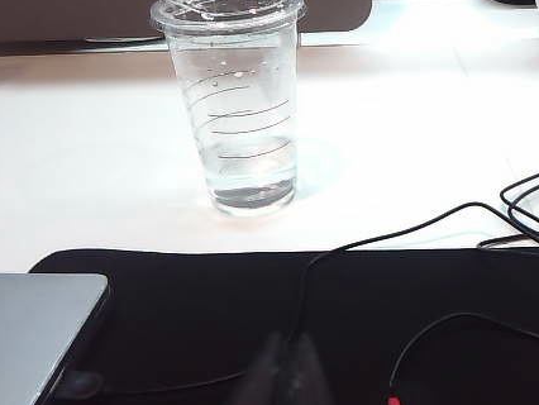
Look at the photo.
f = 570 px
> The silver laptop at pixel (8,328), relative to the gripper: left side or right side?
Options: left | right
left
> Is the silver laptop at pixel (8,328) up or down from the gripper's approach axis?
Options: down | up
down
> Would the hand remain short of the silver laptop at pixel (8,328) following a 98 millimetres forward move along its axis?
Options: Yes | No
Yes
